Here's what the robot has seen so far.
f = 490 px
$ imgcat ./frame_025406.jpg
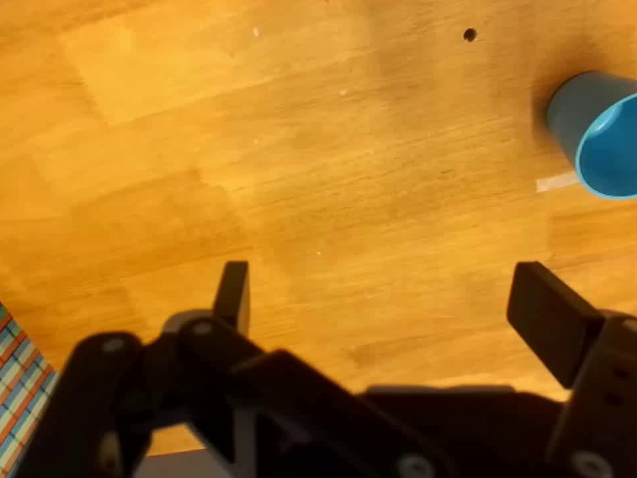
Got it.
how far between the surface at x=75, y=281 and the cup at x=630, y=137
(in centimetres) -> 53.1 cm.
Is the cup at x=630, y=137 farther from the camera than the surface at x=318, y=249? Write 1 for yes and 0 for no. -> 0
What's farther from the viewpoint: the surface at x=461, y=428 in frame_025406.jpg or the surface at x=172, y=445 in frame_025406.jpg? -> The surface at x=172, y=445 in frame_025406.jpg.
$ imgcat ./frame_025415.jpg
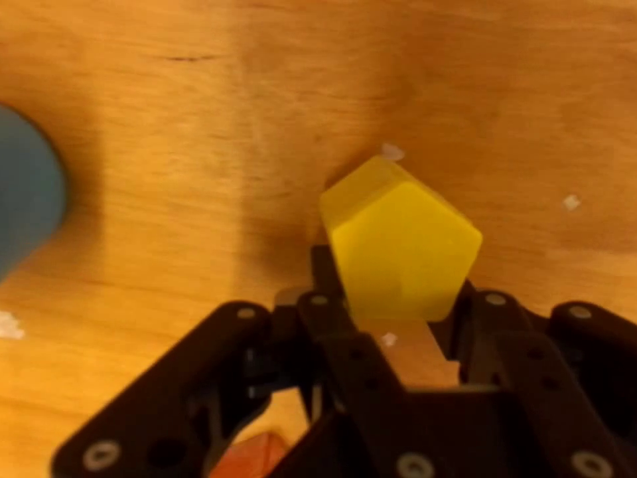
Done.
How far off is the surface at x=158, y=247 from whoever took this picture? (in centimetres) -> 18.9 cm.
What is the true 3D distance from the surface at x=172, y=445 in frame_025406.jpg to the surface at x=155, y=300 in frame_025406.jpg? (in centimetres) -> 25.5 cm.
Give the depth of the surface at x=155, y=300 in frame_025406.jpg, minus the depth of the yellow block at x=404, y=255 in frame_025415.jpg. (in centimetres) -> 38.8 cm.
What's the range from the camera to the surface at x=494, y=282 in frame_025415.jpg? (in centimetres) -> 18.4 cm.
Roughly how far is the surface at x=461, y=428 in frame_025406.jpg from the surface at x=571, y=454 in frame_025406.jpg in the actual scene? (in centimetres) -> 1.9 cm.
